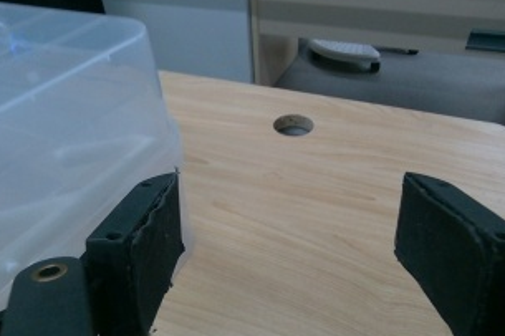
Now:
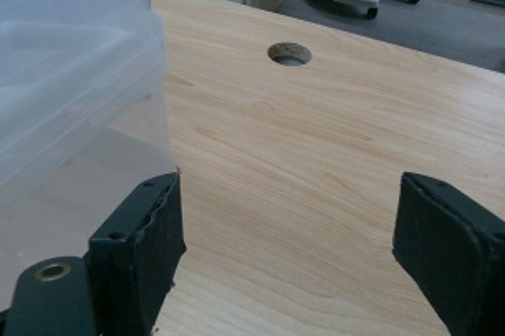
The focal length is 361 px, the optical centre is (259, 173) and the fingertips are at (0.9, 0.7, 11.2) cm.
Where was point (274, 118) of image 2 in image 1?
[282, 186]
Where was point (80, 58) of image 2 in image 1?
[115, 164]
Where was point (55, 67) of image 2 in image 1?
[96, 174]
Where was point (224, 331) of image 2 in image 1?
out of view
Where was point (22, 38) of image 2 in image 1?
[72, 158]
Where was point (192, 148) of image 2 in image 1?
[210, 221]
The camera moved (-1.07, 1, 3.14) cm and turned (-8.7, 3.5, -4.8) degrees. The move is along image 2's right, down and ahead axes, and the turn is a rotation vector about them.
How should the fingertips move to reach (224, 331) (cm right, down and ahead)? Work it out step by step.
Match in image 1: out of view, so can't triangulate
Estimated depth ≈ 20.2 cm
Right of the camera = (x − centre x) × depth ÷ focal length = (224 − 259) × 20.2 ÷ 361 = -2.0 cm
Down from the camera = (y − centre y) × depth ÷ focal length = (331 − 173) × 20.2 ÷ 361 = 8.8 cm
Offset = (right, down, depth) − fingertips = (-2.0, 8.8, 20.2) − (0.9, 0.7, 11.2) = (-2.9, 8.1, 9.0) cm
If I closed now, would that point be between the fingertips? no
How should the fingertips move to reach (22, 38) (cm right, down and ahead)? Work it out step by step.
Match in image 1: (72, 158)
Lens distortion: small
With the camera's turn undone = (72, 158) rotated by (8.7, -3.5, 4.8) degrees = (43, 83)
Parallax in y = 83 − 38 = 45 px
Pixels from centre = 83 − 173 = -90 px
Depth = (focal length × move down − pixels from centre × move ahead) ÷ parallax = (361 × 1 − (-90) × 3.14) ÷ 45 = (361 − (-282.6)) ÷ 45 = 643.6 ÷ 45 = 14.3 cm
Right of the camera = (x − centre x) × depth ÷ focal length = (22 − 259) × 14.3 ÷ 361 = -9.4 cm
Down from the camera = (y − centre y) × depth ÷ focal length = (38 − 173) × 14.3 ÷ 361 = -5.3 cm
Offset = (right, down, depth) − fingertips = (-9.4, -5.3, 14.3) − (0.9, 0.7, 11.2) = (-10.3, -6.0, 3.1) cm
If I closed now, would that point be between the fingertips? no
